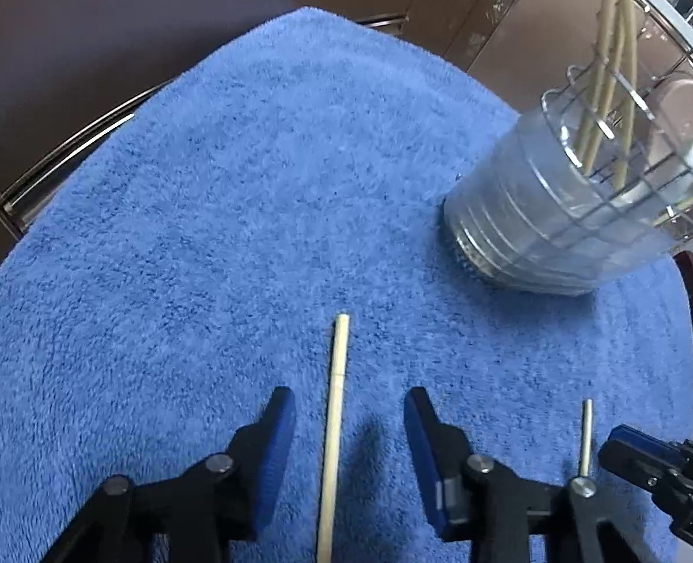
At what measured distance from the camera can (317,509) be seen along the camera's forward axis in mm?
137

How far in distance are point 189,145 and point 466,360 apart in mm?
207

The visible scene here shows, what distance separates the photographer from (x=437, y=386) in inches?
7.03

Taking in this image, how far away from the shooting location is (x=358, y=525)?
0.138 meters

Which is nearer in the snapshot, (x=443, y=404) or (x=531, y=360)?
(x=443, y=404)

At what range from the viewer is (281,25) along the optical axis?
9.71 inches

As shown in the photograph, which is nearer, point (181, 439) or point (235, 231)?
point (181, 439)

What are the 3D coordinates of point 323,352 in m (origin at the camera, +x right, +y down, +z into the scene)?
(-0.011, 0.034, 0.168)

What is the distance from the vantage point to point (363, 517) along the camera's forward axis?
0.141 meters

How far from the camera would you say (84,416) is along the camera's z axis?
0.394ft

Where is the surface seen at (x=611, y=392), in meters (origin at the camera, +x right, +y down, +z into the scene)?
(0.212, 0.085, 0.214)

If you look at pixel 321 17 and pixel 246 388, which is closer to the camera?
pixel 246 388

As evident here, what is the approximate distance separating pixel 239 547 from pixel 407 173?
24.0cm

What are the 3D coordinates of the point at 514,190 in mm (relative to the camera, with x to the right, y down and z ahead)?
(81, -45, 155)

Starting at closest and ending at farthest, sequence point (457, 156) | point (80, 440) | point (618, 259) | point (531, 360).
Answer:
point (80, 440), point (618, 259), point (531, 360), point (457, 156)

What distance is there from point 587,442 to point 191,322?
10.19 inches

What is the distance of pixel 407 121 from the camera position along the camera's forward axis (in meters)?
0.252

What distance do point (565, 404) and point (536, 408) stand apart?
32mm

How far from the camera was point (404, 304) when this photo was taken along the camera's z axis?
0.630 ft

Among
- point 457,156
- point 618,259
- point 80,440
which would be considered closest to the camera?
point 80,440

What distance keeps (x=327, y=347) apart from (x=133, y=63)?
9.66 inches

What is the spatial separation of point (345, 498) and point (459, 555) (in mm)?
78

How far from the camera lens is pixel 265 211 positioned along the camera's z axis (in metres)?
0.188
